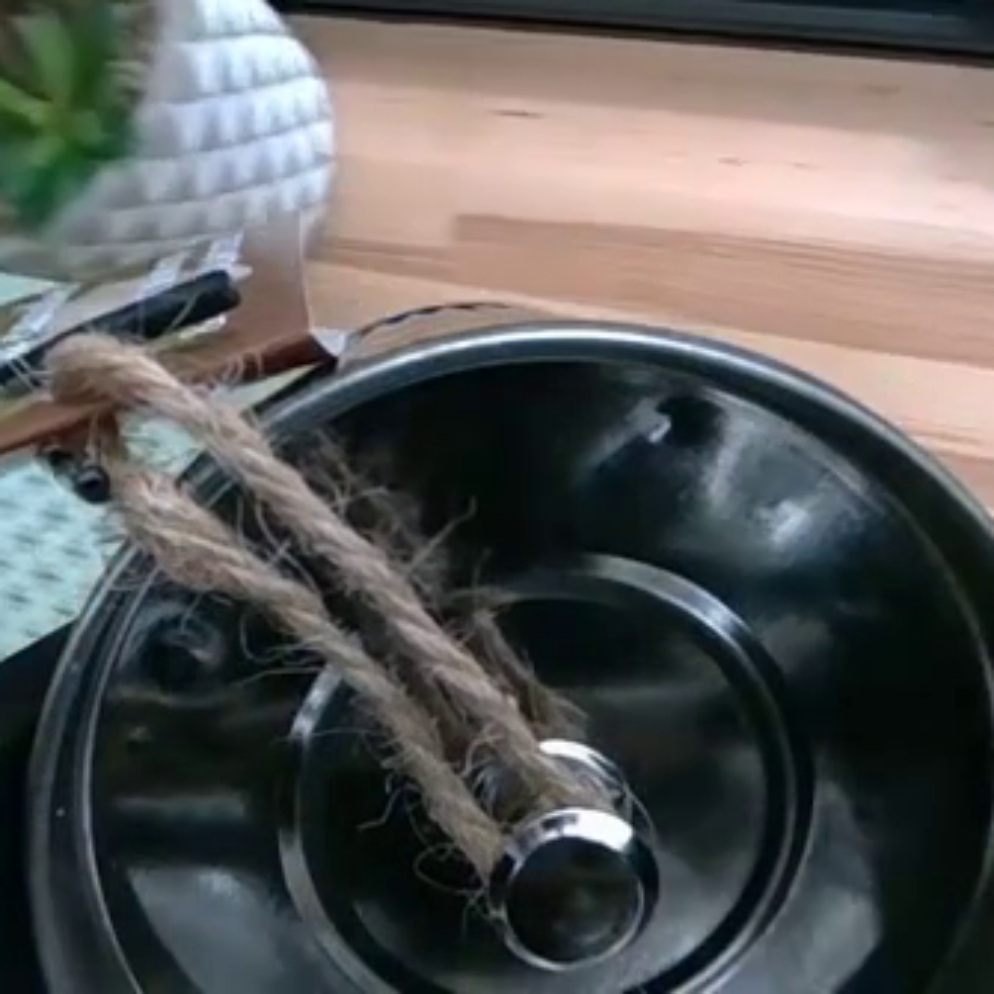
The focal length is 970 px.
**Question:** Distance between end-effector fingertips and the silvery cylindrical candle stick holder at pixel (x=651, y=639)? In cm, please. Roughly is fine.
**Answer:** 3 centimeters

